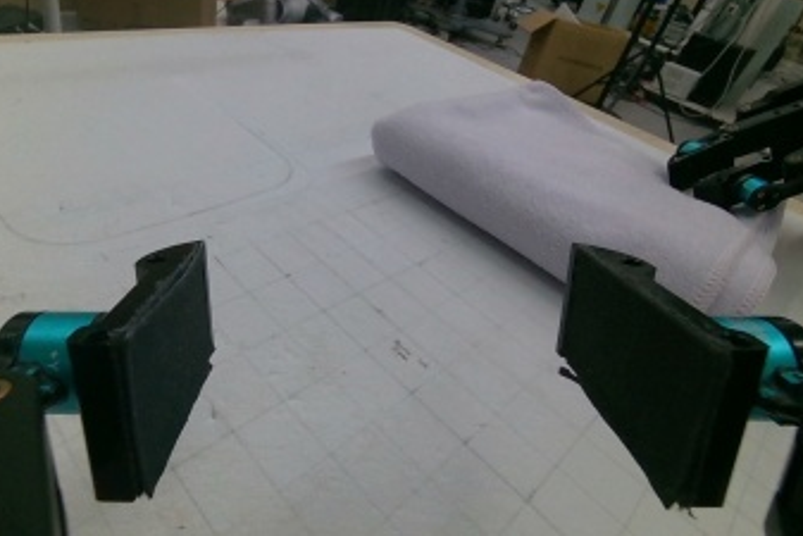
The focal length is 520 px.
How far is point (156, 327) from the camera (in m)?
0.075
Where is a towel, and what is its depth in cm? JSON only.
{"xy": [506, 153], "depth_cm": 27.4}
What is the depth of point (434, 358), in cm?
19.8
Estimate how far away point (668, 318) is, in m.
0.073
